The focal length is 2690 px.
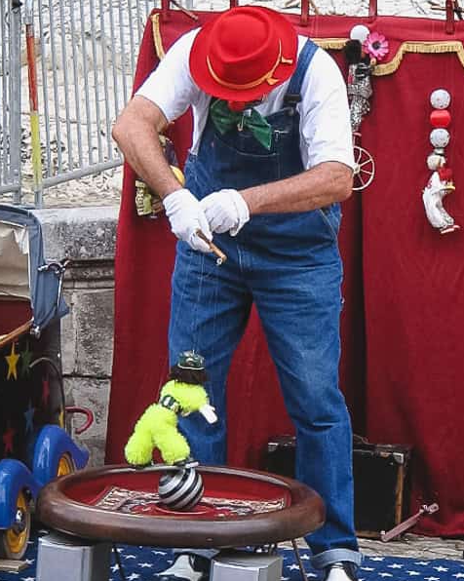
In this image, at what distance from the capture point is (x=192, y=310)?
321 inches

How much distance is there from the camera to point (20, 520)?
28.7 feet

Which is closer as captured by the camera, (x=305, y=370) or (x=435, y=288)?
(x=305, y=370)

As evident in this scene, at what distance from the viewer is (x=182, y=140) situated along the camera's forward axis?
32.5 ft

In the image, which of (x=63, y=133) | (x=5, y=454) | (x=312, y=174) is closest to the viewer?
(x=312, y=174)

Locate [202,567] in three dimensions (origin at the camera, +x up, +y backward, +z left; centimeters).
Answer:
(-86, -833, 9)

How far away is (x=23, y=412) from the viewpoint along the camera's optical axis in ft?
30.0

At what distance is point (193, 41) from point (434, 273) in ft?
7.02

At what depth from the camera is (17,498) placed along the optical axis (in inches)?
338

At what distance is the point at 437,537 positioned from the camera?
979cm

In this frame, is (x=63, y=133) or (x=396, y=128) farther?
(x=63, y=133)

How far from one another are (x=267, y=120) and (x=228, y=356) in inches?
33.7

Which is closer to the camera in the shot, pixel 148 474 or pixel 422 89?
pixel 148 474

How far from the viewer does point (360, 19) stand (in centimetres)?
964

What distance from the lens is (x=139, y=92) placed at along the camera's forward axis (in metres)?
7.95

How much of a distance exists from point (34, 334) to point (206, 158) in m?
1.22

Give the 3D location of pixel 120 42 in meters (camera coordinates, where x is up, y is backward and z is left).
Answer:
(1.23, -13.34, 0.55)

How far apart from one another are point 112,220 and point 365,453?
1.59m

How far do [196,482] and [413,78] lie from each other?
2.88 metres

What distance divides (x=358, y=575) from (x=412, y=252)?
1539 millimetres

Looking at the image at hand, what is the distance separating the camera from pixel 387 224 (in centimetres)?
963

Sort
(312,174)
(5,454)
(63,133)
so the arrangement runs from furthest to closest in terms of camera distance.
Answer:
(63,133)
(5,454)
(312,174)

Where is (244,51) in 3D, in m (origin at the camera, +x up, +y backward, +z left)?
(0.66, -7.41, -0.03)
